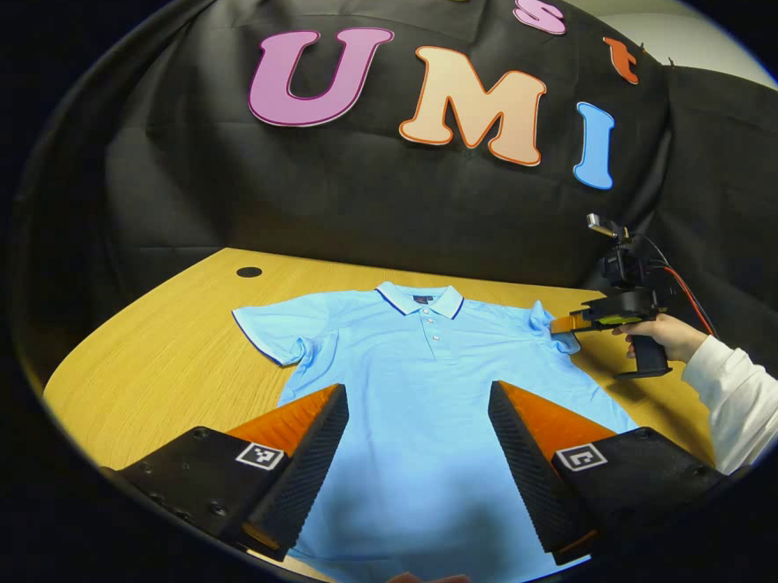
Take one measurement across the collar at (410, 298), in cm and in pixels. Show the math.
True span ≈ 14.2 cm
Edge pixels: (382, 296), (462, 303)
Span in pixels = √((462 − 382)² + (303 − 296)²) = 80 px
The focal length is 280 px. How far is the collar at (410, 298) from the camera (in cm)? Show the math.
Depth = focal length × true span / span in pixels = 280 × 14.2 / 80 = 49.7 cm
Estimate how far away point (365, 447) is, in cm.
18.5
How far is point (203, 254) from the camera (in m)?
0.536
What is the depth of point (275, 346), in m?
0.287
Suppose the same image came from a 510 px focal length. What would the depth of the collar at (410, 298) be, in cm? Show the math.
Depth = focal length × true span / span in pixels = 510 × 14.2 / 80 = 90.5 cm
